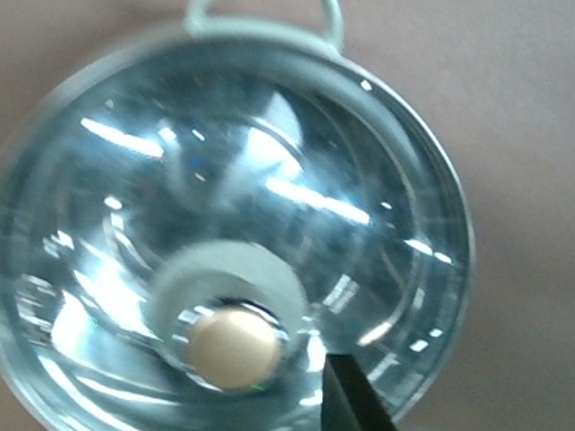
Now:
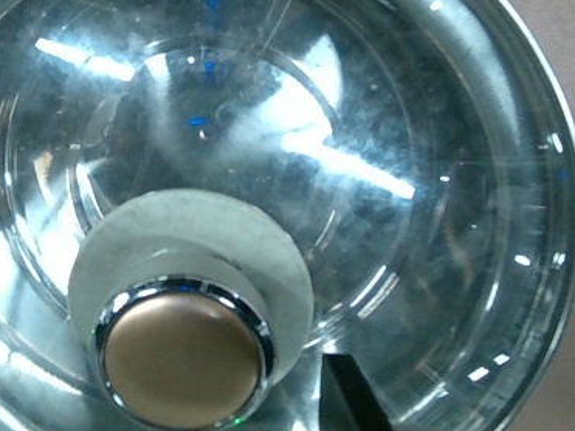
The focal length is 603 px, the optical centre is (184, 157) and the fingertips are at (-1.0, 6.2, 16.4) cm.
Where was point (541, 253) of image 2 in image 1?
[445, 264]
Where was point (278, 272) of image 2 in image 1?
[282, 291]
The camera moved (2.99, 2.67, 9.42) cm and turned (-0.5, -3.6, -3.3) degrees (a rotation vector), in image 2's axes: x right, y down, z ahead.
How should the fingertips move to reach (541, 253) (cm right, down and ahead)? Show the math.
Same point in image 1: (445, 264)
Lens distortion: small
Without the rotation = (445, 264) rotated by (0.5, 3.6, 3.3) degrees = (484, 278)
Shift in x = 484 − 541 = -57 px
Pixels from centre = 484 − 184 = 300 px
Depth = (focal length × move right − pixels from centre × move ahead) / shift = (603 × 2.99 − 300 × 9.42) / (-57) = (1802.97 − 2826) / (-57) = -1023.03 / (-57) = 17.9 cm
Right of the camera = (x − centre x) × depth / focal length = (541 − 184) × 17.9 / 603 = 10.6 cm
Down from the camera = (y − centre y) × depth / focal length = (253 − 157) × 17.9 / 603 = 2.8 cm
From the fingertips = (right, down, depth) − fingertips = (10.6, 2.8, 17.9) − (-1.0, 6.2, 16.4) = (11.6, -3.4, 1.5) cm
Between the fingers? no
